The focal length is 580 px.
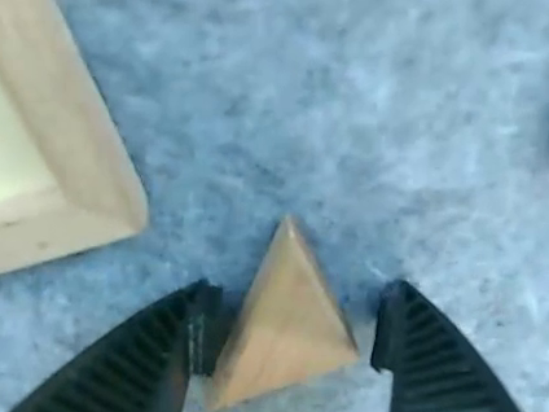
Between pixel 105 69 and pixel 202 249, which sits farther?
pixel 202 249

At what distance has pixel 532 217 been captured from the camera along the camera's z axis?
0.111 m

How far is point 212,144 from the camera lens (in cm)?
9.4

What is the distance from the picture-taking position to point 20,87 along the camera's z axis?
0.077 metres

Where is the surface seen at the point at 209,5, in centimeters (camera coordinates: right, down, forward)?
(-0.9, -2.8, 8.1)

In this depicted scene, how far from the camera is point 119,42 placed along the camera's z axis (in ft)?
0.273

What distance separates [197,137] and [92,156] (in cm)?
1.7

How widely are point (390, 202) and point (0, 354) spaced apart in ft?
0.270

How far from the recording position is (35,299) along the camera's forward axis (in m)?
0.110

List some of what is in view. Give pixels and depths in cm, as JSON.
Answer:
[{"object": "square wooden tray", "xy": [60, 152], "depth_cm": 8.4}, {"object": "grey carpet", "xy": [337, 29], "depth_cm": 8.5}]

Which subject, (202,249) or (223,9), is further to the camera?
(202,249)

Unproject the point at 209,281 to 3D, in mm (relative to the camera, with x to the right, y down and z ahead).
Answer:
(-12, 14, 110)

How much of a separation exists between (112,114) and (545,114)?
0.231 ft

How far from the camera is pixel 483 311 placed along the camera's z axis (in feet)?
0.408

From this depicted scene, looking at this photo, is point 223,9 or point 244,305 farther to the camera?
point 244,305

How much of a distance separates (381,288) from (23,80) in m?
0.076

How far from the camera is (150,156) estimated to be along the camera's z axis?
3.73 inches

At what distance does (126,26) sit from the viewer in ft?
0.269
